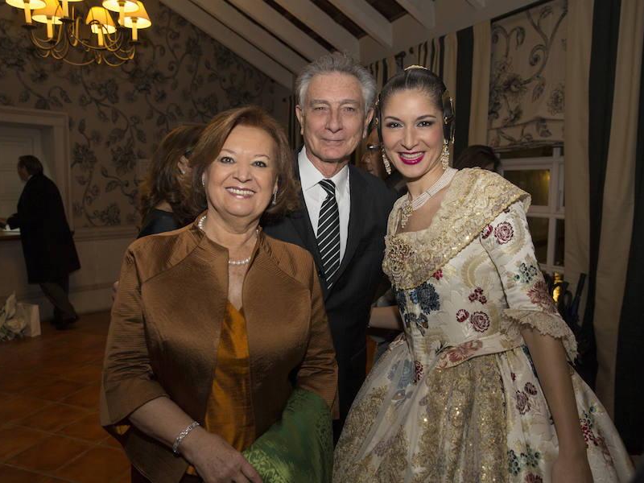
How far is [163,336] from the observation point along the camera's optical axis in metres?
1.11

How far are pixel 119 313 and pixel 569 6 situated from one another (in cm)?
338

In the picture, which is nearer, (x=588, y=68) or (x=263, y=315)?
(x=263, y=315)

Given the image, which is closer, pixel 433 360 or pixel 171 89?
pixel 433 360

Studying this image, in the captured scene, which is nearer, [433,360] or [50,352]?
[433,360]

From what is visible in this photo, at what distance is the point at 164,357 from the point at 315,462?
480 mm

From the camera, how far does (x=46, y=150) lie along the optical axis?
538cm

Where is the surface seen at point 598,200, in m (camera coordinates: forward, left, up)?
(2.97, -1.81, 0.27)

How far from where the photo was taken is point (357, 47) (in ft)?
17.6

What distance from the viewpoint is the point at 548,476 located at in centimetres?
106

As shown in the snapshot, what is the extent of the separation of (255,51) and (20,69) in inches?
121

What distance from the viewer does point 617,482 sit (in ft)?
3.57

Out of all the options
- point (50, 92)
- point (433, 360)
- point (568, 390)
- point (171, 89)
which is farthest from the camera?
point (171, 89)

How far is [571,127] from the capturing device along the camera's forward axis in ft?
10.1

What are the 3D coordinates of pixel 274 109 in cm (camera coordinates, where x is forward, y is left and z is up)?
(734, 79, 217)

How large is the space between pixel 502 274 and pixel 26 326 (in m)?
5.17

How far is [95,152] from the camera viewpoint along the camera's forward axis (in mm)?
5619

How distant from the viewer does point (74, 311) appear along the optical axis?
17.1ft

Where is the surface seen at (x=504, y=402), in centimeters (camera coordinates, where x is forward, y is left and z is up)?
(116, -47, -41)

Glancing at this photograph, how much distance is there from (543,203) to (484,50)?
1367mm

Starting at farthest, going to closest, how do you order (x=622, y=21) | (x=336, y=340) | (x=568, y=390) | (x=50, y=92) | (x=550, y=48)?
(x=50, y=92), (x=550, y=48), (x=622, y=21), (x=336, y=340), (x=568, y=390)

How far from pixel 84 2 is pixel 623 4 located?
5397mm

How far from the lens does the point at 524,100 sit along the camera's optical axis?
139 inches
